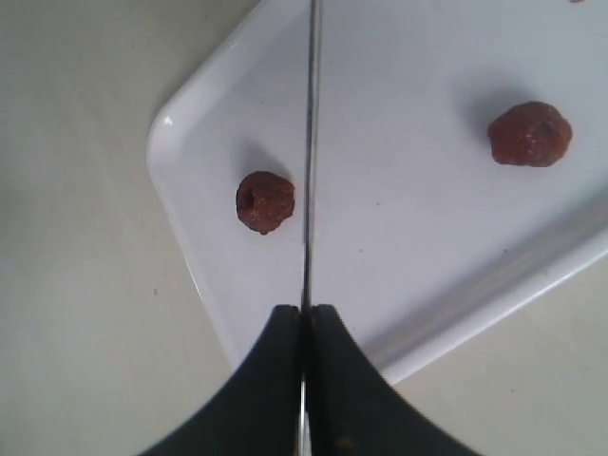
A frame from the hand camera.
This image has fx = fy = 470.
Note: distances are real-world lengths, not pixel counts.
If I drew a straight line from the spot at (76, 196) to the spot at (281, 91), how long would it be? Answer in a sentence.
distance from the spot at (76, 196) to the spot at (281, 91) is roughly 17.9 centimetres
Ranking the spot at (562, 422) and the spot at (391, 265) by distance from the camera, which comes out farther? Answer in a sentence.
Of the pair the spot at (562, 422) and the spot at (391, 265), the one farther out is the spot at (391, 265).
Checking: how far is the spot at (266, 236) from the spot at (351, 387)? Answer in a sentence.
The real-world distance between the spot at (266, 236) and the spot at (351, 387) is approximately 16.6 centimetres.
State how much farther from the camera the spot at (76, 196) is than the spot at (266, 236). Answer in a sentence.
The front-to-back separation from the spot at (266, 236) back to the spot at (76, 196) is 9.2 centimetres.
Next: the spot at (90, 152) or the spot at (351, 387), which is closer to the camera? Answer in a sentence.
Of the spot at (90, 152) and the spot at (351, 387), the shallower in depth is the spot at (351, 387).
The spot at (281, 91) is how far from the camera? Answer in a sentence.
In camera coordinates, the spot at (281, 91) has a depth of 25.1 centimetres.
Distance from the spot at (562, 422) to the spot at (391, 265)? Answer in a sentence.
The distance from the spot at (391, 265) to the spot at (562, 422) is 8.2 centimetres.
